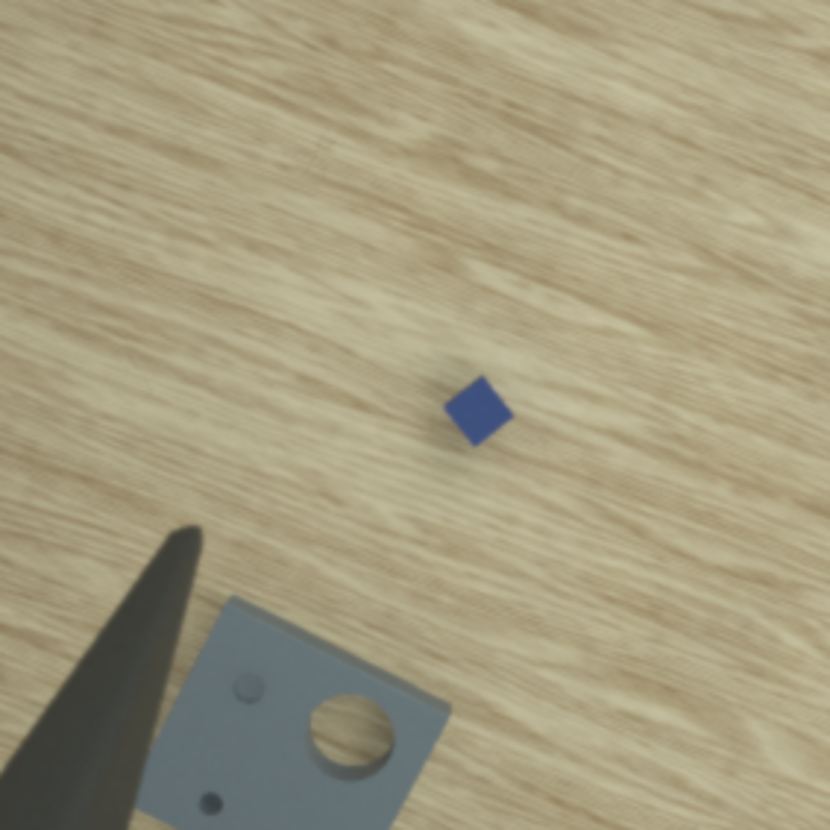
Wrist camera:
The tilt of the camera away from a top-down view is 6°.
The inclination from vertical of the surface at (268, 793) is 90°.
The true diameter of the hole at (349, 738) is 1.5 inches.
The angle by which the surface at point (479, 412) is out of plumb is 90°.
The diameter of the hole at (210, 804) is 0.4 inches.
